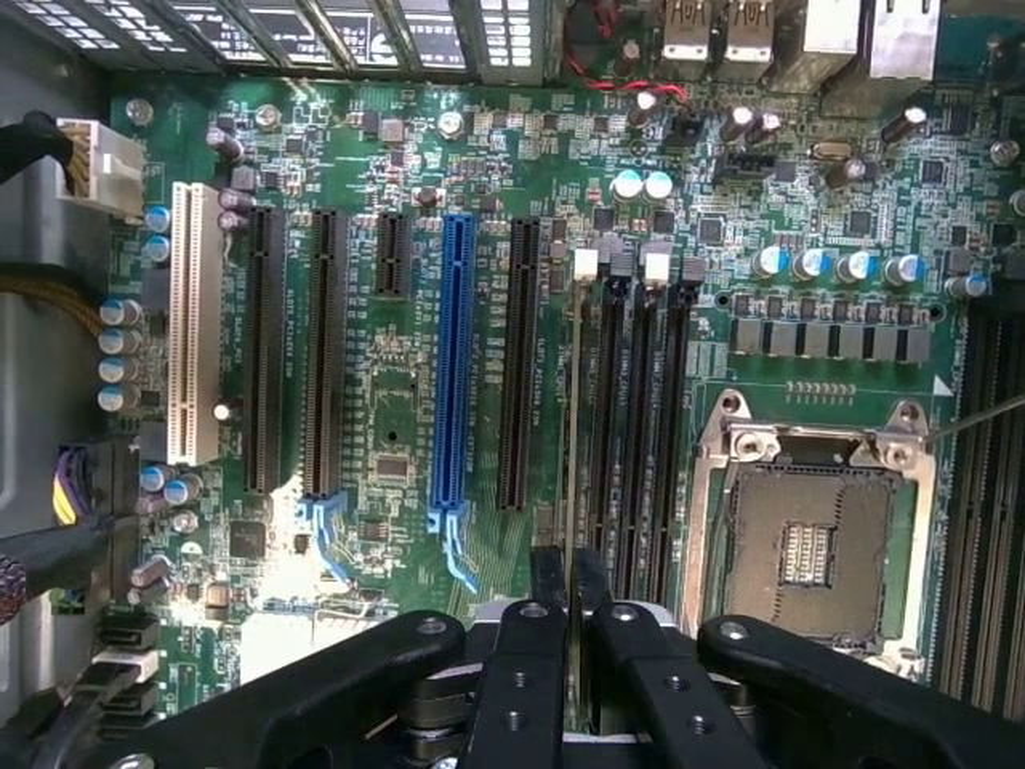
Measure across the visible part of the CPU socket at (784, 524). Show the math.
Actual span ≈ 7.8 cm
Endpoints: (687, 516), (930, 538)
Apparent span = √((930 − 687)² + (538 − 516)²) = 244 px
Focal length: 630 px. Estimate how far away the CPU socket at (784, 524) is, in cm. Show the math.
Distance from the camera = focal length × actual span / apparent span = 630 × 7.8 / 244 = 20.1 cm
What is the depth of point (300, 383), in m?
0.203
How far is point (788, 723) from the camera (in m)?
0.095
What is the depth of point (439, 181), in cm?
19.7
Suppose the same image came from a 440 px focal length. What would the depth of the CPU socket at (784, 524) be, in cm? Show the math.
Distance from the camera = focal length × actual span / apparent span = 440 × 7.8 / 244 = 14.1 cm
